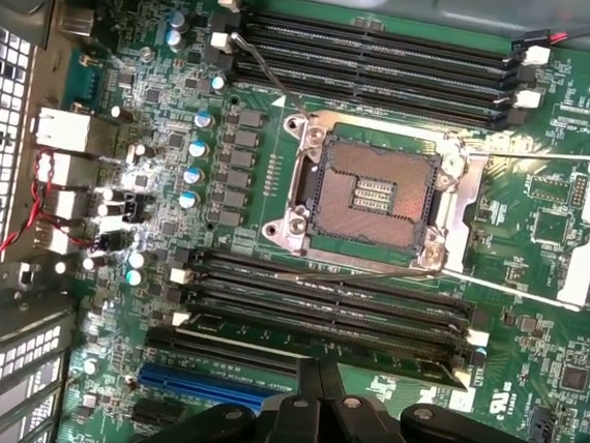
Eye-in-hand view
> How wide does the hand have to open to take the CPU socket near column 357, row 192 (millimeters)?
87 mm
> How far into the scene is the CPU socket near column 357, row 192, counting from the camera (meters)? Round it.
0.21 m
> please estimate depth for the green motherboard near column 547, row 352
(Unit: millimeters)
209 mm
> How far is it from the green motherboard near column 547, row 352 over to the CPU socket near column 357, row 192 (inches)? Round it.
5 in
